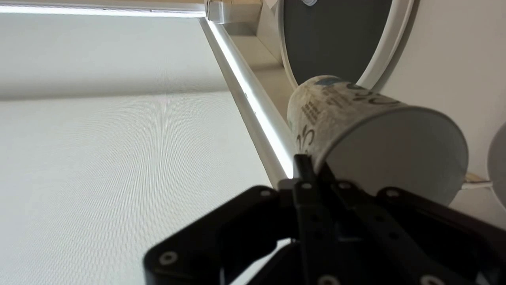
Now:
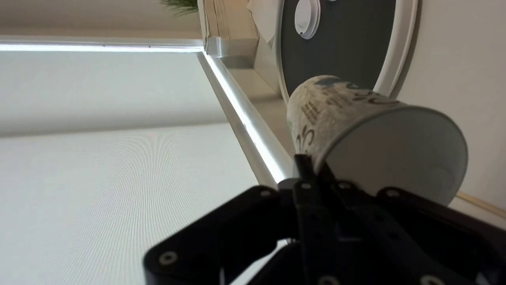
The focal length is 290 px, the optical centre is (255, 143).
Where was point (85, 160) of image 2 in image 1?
[89, 126]
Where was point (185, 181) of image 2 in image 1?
[186, 148]
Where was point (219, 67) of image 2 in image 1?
[222, 34]
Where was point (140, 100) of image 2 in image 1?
[142, 67]
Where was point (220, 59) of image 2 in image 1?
[223, 25]
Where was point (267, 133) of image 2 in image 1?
[267, 103]
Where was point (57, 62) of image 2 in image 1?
[58, 26]
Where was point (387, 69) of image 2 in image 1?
[386, 40]
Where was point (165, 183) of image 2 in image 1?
[166, 150]
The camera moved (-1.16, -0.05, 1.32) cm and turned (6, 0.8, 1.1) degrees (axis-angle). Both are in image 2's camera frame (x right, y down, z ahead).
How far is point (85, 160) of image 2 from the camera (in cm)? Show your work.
Match in image 1: (89, 126)
Lens distortion: small
With the camera's turn undone = (89, 126) rotated by (-6, -0.8, -1.1) degrees = (84, 160)
Disparity in x = 84 - 85 = -1 px, too small to triangulate
Depth ≈ 70.9 cm
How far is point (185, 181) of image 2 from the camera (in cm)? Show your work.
Match in image 1: (186, 148)
Lens distortion: small
With the camera's turn undone = (186, 148) rotated by (-6, -0.8, -1.1) degrees = (182, 180)
Disparity in x = 182 - 185 = -3 px, too small to triangulate
Depth ≈ 68.3 cm
